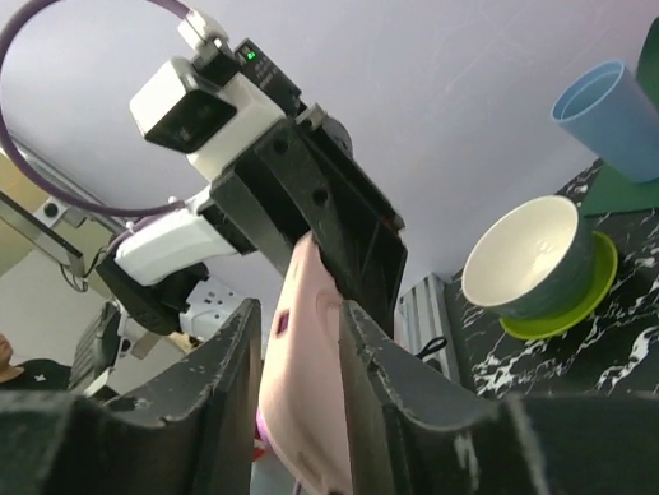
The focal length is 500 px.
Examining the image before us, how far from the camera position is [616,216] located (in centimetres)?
59.8

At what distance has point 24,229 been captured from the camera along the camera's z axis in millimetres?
776

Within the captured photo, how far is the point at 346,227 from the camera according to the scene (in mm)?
260

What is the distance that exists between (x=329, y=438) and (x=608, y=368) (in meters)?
0.423

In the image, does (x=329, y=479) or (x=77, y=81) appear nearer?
(x=329, y=479)

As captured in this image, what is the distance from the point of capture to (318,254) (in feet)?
0.790

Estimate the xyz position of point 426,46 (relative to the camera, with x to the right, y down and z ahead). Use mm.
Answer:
(134, -278, 694)

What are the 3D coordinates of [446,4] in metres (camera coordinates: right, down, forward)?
(0.156, -0.324, 0.667)

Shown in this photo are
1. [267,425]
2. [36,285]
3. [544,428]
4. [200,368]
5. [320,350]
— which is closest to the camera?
[544,428]

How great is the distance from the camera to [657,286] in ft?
1.613

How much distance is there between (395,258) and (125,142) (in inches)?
25.98

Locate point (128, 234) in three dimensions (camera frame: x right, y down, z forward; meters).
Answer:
(-0.219, -0.015, 0.533)

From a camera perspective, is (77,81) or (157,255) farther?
(77,81)

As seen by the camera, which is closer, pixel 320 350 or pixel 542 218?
pixel 320 350

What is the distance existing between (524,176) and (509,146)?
0.185 feet

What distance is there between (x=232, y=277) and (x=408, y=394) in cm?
83.3

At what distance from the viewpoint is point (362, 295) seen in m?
0.231

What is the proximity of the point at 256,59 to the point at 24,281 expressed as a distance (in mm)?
2979

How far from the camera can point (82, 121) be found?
784 millimetres

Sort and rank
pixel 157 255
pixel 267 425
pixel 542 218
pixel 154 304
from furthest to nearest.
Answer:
1. pixel 542 218
2. pixel 154 304
3. pixel 157 255
4. pixel 267 425

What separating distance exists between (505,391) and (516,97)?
40.9 cm

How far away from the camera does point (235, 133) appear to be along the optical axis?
271 millimetres

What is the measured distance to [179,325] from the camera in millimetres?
572
